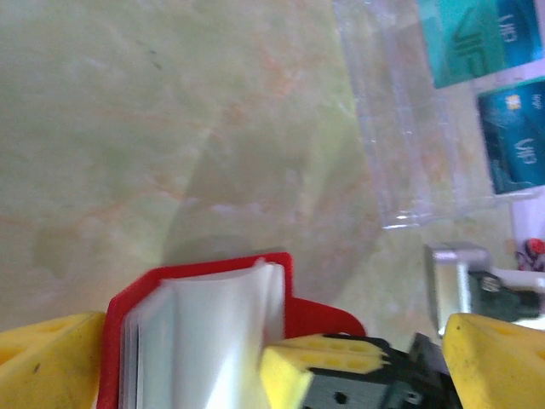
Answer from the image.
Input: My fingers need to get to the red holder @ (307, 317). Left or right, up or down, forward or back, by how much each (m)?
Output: right by 0.019 metres, down by 0.090 metres and forward by 0.078 metres
